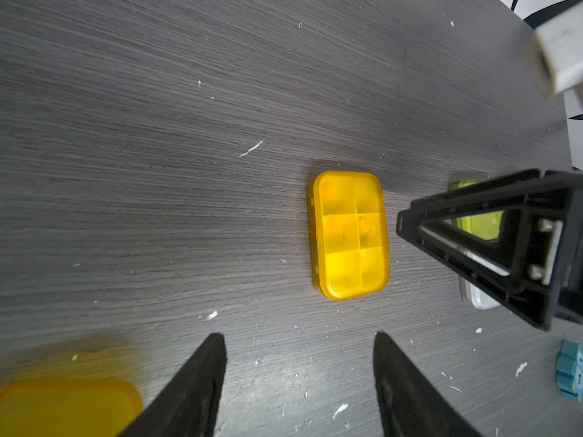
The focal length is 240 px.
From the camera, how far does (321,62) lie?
0.751 ft

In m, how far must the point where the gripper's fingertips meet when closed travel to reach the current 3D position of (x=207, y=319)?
0.091

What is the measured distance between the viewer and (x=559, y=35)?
10.9 centimetres

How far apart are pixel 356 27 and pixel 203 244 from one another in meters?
0.259

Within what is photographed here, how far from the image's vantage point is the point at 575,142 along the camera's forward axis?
1.730 feet

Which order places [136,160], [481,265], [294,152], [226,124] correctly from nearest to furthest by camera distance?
[481,265] → [136,160] → [226,124] → [294,152]

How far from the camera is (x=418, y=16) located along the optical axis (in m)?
0.307

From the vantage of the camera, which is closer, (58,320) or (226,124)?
(58,320)

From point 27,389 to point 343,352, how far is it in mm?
197

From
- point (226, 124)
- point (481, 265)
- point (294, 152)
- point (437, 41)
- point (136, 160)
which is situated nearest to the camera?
point (481, 265)

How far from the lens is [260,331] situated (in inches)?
7.16

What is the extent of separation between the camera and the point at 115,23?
0.154 metres

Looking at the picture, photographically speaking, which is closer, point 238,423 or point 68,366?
point 68,366

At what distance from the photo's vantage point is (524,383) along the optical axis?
0.340 m

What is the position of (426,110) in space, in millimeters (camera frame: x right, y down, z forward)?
(166, -124, 296)

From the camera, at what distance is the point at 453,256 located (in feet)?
0.447

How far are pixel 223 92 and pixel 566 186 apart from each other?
0.199 m

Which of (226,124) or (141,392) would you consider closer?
(141,392)

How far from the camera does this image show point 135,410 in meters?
0.126

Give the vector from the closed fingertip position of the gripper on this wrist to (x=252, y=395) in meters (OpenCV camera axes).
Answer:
(-0.028, 0.069, 0.079)

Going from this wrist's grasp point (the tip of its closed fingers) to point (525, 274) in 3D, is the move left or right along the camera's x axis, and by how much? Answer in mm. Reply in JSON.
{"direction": "right", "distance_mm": 107}

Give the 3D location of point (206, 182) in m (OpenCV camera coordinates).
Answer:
(-0.060, -0.024, 0.172)

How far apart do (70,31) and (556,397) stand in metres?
0.687

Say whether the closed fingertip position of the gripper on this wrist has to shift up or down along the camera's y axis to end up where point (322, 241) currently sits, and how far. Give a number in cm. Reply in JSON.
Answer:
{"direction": "up", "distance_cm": 3.1}

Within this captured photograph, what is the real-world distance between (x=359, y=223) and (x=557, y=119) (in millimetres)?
612

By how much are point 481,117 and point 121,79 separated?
443 millimetres

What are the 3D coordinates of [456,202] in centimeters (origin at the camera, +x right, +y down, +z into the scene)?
(8.7, -0.8, 12.9)
